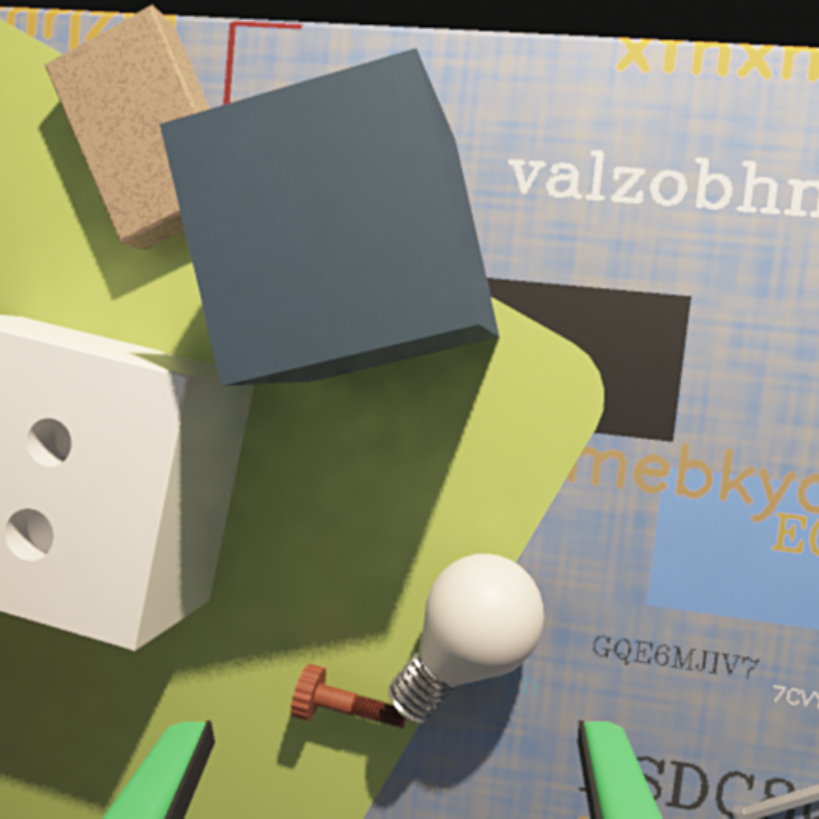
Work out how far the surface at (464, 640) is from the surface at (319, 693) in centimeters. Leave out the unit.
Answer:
5.4
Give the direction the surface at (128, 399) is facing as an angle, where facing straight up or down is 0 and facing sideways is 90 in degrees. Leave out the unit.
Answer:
0
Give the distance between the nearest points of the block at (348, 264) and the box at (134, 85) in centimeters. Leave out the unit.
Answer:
0.6
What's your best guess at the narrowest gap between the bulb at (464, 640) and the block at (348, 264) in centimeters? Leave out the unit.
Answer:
5.4
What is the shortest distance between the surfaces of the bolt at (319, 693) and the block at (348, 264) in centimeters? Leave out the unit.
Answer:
7.9
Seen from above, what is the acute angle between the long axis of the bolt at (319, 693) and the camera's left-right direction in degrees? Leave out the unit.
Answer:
12
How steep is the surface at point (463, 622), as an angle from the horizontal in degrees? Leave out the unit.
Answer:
18
